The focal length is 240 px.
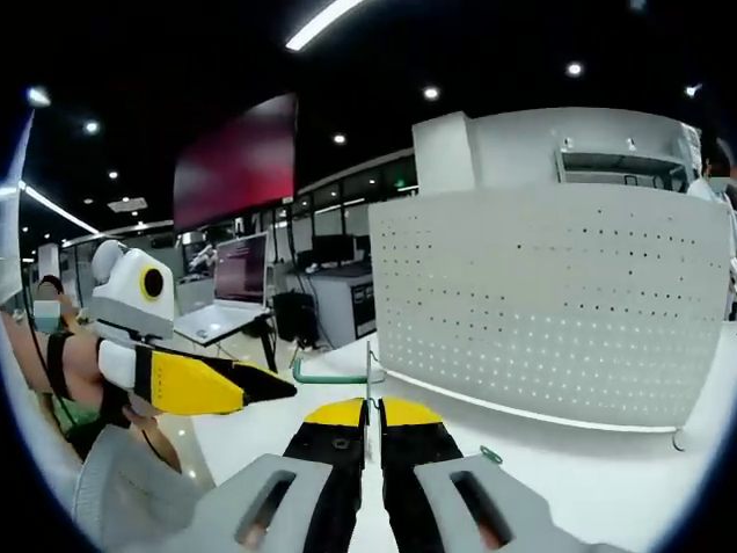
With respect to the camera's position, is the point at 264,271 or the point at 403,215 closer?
the point at 403,215

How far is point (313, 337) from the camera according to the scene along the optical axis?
264.5 centimetres

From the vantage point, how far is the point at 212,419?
0.34 meters

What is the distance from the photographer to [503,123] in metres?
2.11

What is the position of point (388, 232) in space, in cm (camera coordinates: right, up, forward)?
(3.9, 8.6, 47.0)

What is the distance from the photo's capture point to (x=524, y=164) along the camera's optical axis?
81.38 inches

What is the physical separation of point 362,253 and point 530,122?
10.257 ft

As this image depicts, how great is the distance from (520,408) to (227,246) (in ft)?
3.29

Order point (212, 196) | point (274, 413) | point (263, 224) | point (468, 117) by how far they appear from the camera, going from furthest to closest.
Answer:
point (263, 224)
point (468, 117)
point (212, 196)
point (274, 413)

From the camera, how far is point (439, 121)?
241.7 cm

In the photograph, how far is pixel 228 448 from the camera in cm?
27.8

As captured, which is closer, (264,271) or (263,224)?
(264,271)

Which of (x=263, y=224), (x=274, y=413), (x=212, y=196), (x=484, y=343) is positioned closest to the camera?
(x=484, y=343)

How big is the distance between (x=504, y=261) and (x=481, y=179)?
2.64 meters

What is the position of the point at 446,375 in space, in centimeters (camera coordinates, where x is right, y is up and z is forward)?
(14.8, -18.6, 42.0)

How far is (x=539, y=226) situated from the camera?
276 millimetres

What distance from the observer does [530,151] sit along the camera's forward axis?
1985 mm

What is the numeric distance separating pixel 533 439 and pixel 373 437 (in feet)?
0.84

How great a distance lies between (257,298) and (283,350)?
2010mm

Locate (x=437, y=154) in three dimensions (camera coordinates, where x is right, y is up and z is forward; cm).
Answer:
(79.6, 142.5, 252.6)

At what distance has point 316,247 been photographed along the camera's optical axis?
2986 mm

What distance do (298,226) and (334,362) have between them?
5.35 metres

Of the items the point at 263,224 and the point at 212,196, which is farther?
the point at 263,224
